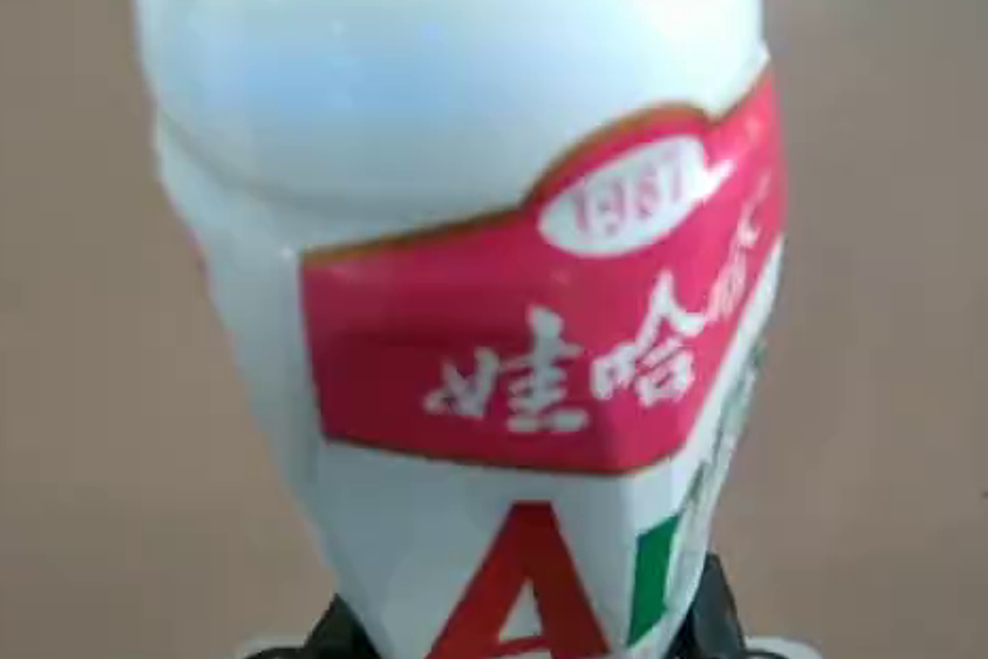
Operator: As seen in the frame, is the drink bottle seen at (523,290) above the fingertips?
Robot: Yes.
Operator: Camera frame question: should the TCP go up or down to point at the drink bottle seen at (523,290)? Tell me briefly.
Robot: Up, in its own frame.
